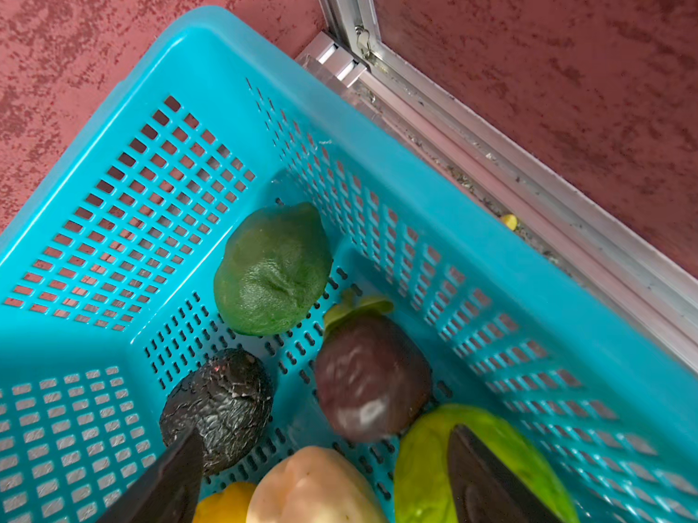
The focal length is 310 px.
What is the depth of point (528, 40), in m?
0.176
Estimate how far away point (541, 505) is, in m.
0.063
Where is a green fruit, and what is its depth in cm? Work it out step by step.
Location: (272, 273)
Endpoints: (214, 278), (331, 262)
Size in pixels = √((331 - 214)² + (278 - 262)²) = 118 px
Real size ≈ 6.9 cm
Distance from the camera = focal length · real size / size in pixels = 310 · 6.9 / 118 = 18.1 cm
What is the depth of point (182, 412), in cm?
17.2
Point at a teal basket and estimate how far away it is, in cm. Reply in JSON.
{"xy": [81, 321], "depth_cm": 23.2}
